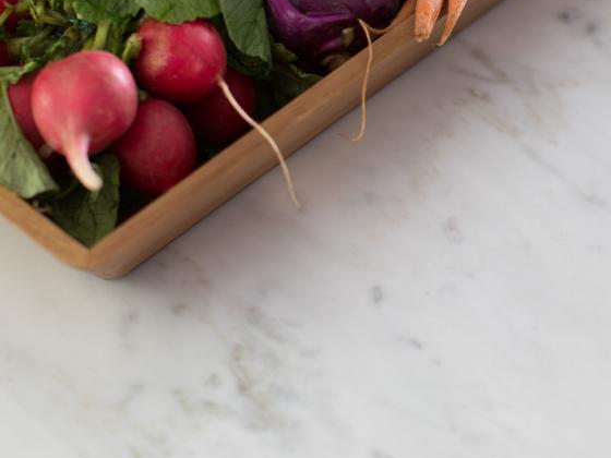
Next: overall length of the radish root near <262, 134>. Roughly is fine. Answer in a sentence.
Taking its longest dimension, the radish root near <262, 134> measures about 2 inches.
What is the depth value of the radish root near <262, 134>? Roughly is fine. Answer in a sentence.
The distance from the camera to the radish root near <262, 134> is 23 inches.
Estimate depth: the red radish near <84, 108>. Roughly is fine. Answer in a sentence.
The distance between the lens and the red radish near <84, 108> is 22 inches.
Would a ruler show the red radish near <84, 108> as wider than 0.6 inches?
Yes.
